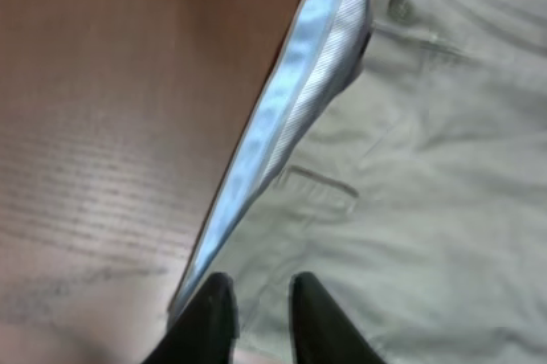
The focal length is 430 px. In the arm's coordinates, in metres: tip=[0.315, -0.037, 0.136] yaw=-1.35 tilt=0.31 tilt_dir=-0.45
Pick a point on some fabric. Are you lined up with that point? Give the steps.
Fabric: pixel (473, 200)
Where the gripper would land: (209, 147)
Gap right in the image ≈ 0.168 m
Gap up in the image ≈ -0.041 m
Image right, in the arm's axes = (cos(yaw), sin(yaw)) = (cos(-1.35), sin(-1.35)) = (0.219, -0.976)
Image up, in the arm's axes = (-sin(yaw), cos(yaw)) = (0.976, 0.219)
Move = gap right × image right + gap up × image up = 0.168 × (0.219, -0.976) + (-0.041) × (0.976, 0.219) = (-0.003, -0.173) m
New position = tip + move = (0.315, -0.037) + (-0.003, -0.173) = (0.312, -0.210) m
Distance to move = √((-0.003)² + (-0.173)²) = 0.173 m
Lined up (within 0.02 m)? 0.173 ≥ 0.02, so no
